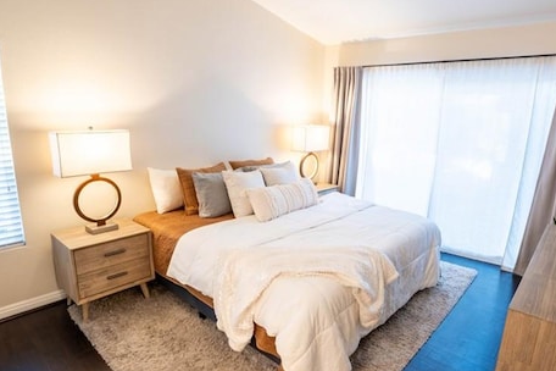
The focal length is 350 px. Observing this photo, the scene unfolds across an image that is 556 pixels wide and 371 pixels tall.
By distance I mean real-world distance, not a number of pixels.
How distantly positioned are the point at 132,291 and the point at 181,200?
863 millimetres

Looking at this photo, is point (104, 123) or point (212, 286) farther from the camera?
point (104, 123)

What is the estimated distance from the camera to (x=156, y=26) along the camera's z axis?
310 centimetres

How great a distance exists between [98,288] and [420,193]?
3468 mm

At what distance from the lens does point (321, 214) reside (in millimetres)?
3033

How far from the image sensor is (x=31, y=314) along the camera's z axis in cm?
265

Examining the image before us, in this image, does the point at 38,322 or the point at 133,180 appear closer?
the point at 38,322

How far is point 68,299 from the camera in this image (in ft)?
9.05

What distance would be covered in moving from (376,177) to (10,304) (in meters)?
3.89

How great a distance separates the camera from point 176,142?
340 cm

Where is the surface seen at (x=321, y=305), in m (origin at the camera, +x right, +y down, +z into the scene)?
(0.23, 0.62, 1.77)

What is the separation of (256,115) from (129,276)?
2.23 meters

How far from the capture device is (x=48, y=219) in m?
2.71

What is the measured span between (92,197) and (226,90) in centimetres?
167

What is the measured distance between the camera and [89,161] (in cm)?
250

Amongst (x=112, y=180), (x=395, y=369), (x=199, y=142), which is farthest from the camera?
(x=199, y=142)

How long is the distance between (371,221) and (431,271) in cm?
70

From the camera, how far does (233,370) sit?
206 cm

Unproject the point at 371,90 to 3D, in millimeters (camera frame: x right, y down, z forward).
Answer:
(1187, -1191, 4376)

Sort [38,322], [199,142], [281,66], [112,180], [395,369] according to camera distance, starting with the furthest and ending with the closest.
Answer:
[281,66]
[199,142]
[112,180]
[38,322]
[395,369]

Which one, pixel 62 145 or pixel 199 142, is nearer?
pixel 62 145

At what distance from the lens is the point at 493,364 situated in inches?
83.8

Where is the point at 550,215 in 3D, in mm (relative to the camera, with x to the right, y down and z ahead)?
(2567, 283, 3164)
